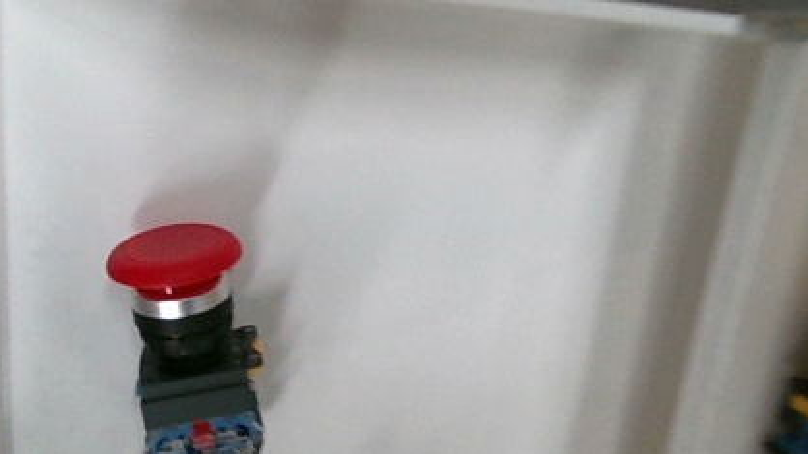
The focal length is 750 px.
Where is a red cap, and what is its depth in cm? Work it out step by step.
Position in the image: (173, 261)
Edge pixels: (107, 262), (234, 262)
Span in pixels = 234 - 107 = 127 px
Real span ≈ 3.5 cm
Distance from the camera = focal length * real span / span in pixels = 750 * 3.5 / 127 = 20.7 cm
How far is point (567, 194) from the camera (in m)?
0.251
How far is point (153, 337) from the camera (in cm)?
21.2
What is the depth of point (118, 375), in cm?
23.7
